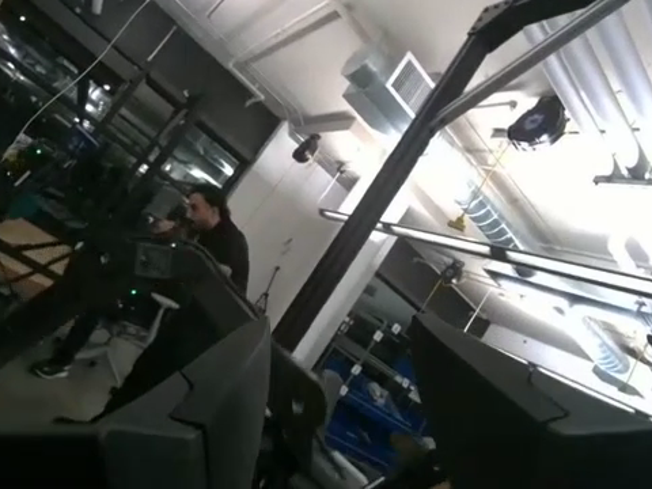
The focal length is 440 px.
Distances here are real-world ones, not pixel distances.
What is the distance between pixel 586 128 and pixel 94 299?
2.395 meters

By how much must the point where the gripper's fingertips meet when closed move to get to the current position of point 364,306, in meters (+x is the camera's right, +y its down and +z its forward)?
(0.447, 0.714, 5.142)

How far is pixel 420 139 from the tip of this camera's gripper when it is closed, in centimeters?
65.5

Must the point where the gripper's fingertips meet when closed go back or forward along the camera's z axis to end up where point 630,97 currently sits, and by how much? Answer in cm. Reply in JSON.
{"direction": "forward", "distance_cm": 185.4}

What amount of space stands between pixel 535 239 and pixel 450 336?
4.047 m

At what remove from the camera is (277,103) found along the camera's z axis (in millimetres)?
4656

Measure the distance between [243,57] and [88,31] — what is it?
4.604ft

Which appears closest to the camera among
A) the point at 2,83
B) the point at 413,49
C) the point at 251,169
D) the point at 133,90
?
the point at 413,49

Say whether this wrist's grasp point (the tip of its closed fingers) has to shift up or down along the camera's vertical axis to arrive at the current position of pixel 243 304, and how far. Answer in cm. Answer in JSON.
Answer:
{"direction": "down", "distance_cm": 4.6}

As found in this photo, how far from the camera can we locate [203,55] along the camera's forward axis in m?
4.451

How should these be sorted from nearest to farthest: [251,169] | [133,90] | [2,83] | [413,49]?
[413,49] < [2,83] < [133,90] < [251,169]

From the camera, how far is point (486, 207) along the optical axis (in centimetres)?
350.8

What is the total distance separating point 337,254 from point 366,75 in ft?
8.144

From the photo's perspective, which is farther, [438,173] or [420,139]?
[438,173]

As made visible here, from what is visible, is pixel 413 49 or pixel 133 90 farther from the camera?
pixel 133 90

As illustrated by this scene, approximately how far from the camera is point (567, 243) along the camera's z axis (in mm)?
3680

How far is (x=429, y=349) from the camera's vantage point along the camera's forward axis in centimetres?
9.3

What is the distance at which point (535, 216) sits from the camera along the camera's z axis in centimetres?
366.2

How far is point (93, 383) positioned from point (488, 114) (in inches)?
135.37

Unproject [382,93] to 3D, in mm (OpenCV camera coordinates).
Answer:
(369, -1003, 2938)

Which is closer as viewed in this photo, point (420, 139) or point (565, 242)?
point (420, 139)

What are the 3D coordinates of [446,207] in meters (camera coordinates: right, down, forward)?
(1.004, -0.313, 3.747)

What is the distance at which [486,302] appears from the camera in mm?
5453

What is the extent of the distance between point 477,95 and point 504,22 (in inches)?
5.39

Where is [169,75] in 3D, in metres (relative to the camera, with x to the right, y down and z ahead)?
(-1.576, -1.695, 4.336)

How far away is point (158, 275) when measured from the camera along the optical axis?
1.506 ft

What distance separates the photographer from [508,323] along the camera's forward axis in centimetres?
532.8
